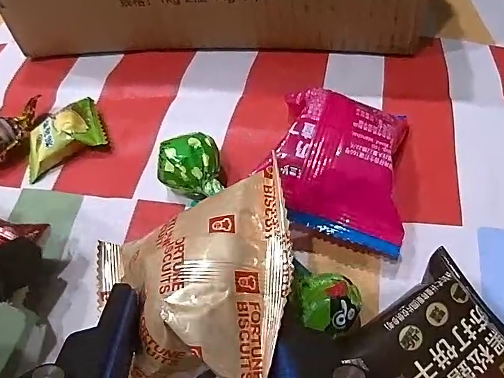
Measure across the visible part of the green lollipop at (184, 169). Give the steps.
True size: about 2.5 cm
Edges: (157, 176), (220, 162)
Size in the image = sqrt((220 - 157)^2 + (176 - 162)^2) = 65 px
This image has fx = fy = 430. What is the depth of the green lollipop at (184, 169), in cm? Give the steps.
Depth = focal length * true size / size in the image = 430 * 2.5 / 65 = 16.5 cm
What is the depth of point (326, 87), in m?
0.20
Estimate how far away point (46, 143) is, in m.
0.20
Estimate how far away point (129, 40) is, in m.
0.23
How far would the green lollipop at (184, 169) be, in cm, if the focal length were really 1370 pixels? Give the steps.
Depth = focal length * true size / size in the image = 1370 * 2.5 / 65 = 52.7 cm
